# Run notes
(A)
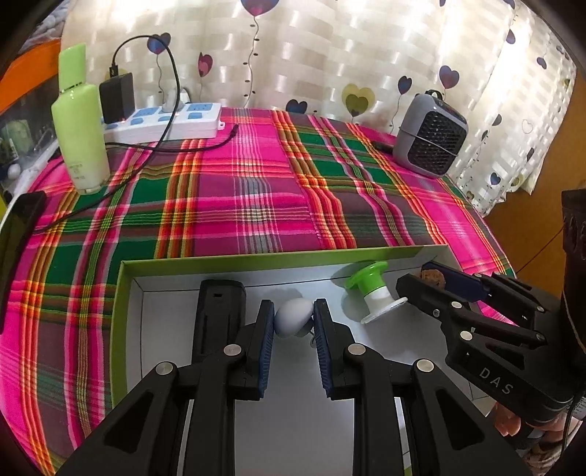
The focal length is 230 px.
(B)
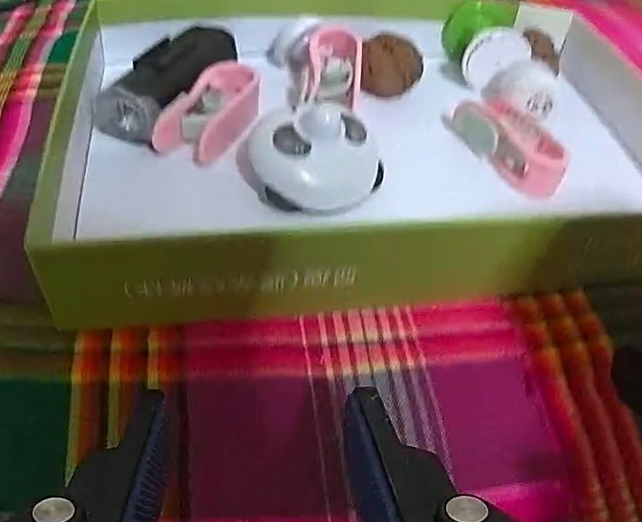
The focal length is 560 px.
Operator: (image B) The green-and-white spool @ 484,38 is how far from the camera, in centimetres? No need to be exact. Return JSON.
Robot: {"estimate_cm": 22}
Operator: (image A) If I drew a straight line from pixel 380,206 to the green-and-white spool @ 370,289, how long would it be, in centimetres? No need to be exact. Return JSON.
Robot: {"estimate_cm": 12}
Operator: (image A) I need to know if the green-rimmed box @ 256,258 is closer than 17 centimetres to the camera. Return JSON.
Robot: {"estimate": true}
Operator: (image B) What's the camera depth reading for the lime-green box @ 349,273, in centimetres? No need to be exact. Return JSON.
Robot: {"estimate_cm": 14}
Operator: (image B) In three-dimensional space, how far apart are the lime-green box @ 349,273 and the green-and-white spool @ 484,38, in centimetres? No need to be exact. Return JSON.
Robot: {"estimate_cm": 14}
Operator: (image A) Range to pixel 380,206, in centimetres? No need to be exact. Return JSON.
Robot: {"estimate_cm": 23}
